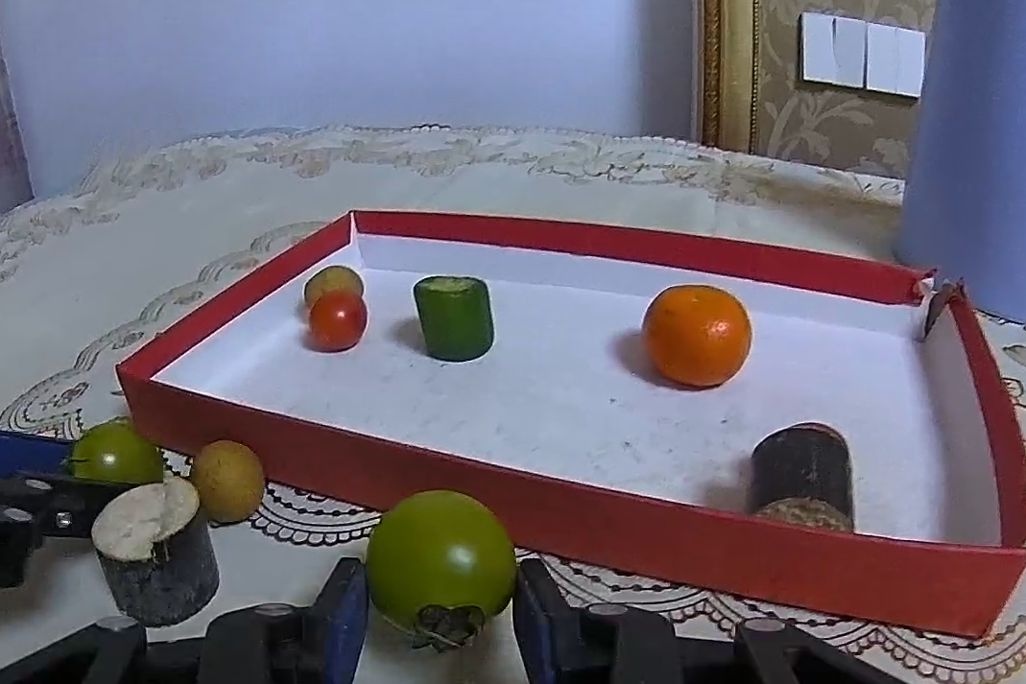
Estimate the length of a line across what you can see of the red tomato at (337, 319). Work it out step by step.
Real size: about 2.7 cm
Endpoints: (337, 290), (337, 351)
Apparent size = 351 - 290 = 61 px
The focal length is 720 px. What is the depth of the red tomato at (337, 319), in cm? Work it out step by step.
Distance = focal length * real size / apparent size = 720 * 2.7 / 61 = 31.9 cm
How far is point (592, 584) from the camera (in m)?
0.20
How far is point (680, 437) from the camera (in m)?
0.25
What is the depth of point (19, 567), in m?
0.15
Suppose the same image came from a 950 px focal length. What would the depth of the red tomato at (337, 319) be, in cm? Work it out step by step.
Distance = focal length * real size / apparent size = 950 * 2.7 / 61 = 42.0 cm
